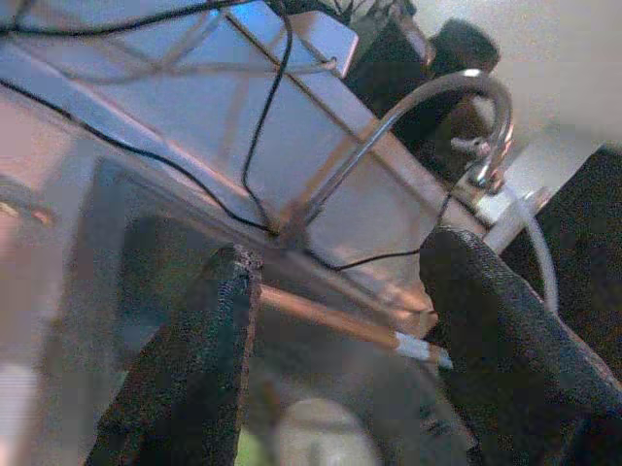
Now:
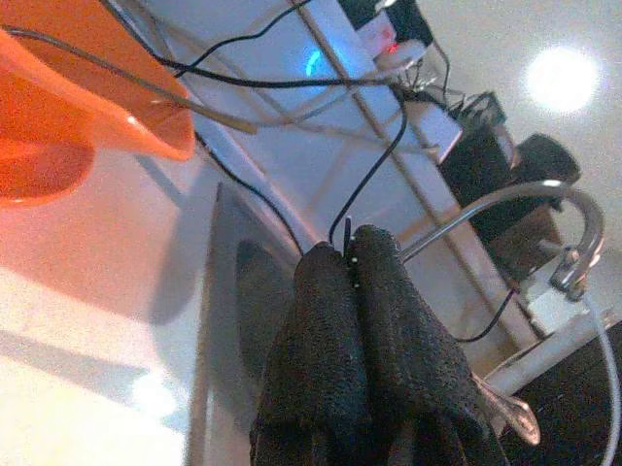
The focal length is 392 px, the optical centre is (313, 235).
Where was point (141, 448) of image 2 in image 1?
out of view
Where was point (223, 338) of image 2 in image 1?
[91, 349]
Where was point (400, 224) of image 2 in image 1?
[322, 151]
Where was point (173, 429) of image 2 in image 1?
out of view
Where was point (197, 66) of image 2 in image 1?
[26, 24]
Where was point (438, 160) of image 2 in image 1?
[341, 74]
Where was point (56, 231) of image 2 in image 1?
out of view
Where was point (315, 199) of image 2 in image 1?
[223, 147]
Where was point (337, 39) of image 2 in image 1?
out of view
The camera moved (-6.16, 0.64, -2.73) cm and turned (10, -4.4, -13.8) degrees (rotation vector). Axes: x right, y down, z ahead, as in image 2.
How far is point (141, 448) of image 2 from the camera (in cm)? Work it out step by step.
Match in image 1: out of view, so can't triangulate
Estimated depth ≈ 13.5 cm
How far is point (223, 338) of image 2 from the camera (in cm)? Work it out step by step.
Match in image 1: (91, 349)
Lens distortion: small
With the camera's turn undone = (91, 349) rotated by (-10, 4.4, 13.8) degrees = (89, 365)
Shift in x = 89 - 223 = -134 px
Pixels from centre = 89 - 313 = -224 px
Depth = (focal length * move right - pixels from centre * move ahead) / shift = (392 * (-6.16) - (-224) * (-2.73)) / (-134) = (-2414.72 - 611.52) / (-134) = -3026.24 / (-134) = 22.6 cm
